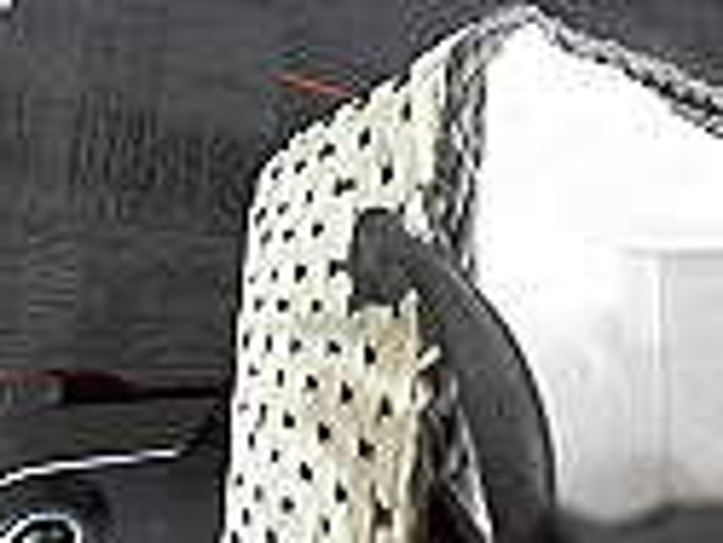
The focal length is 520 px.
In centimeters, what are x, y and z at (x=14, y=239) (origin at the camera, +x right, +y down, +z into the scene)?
(-39.6, -3.6, 59.7)

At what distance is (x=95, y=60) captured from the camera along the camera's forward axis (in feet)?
2.100

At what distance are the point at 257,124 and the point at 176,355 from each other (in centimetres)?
34.2

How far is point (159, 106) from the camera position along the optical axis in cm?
67.9

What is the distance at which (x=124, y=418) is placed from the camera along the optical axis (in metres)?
0.482

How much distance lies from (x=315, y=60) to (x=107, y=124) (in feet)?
1.048

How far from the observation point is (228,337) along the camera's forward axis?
72.5 cm

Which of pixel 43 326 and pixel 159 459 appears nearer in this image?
pixel 159 459

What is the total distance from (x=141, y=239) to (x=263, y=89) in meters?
0.275

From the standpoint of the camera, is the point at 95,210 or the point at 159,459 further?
the point at 95,210

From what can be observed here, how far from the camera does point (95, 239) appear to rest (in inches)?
25.21

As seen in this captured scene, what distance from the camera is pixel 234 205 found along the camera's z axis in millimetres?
729

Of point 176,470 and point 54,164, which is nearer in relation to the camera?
point 176,470

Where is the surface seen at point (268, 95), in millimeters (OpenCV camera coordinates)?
(-133, -255, 759)

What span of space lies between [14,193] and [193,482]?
40.0 centimetres

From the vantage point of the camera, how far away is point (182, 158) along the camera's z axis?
0.693m

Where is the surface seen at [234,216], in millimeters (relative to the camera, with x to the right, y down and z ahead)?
(-177, -76, 729)

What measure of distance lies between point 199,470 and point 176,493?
0.083 feet

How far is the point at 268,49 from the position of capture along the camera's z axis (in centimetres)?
76.0

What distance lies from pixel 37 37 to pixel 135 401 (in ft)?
1.475

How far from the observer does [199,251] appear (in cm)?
70.5
